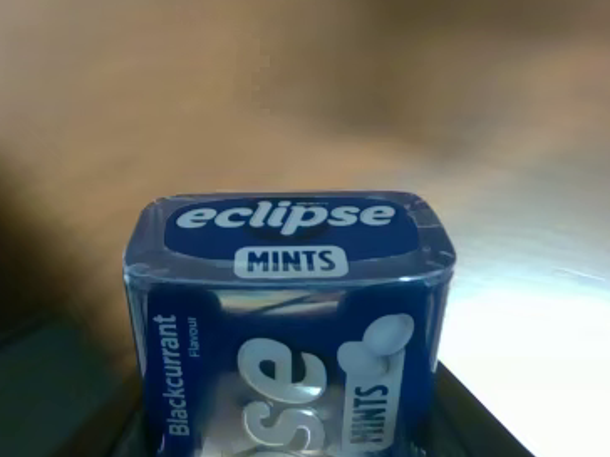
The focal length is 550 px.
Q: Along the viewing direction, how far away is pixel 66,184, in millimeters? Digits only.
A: 240
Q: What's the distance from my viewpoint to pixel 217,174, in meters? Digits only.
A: 0.205
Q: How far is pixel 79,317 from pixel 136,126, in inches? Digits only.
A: 4.2
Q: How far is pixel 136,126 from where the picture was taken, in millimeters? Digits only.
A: 213
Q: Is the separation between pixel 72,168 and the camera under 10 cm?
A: No.
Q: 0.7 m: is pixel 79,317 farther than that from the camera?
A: No.
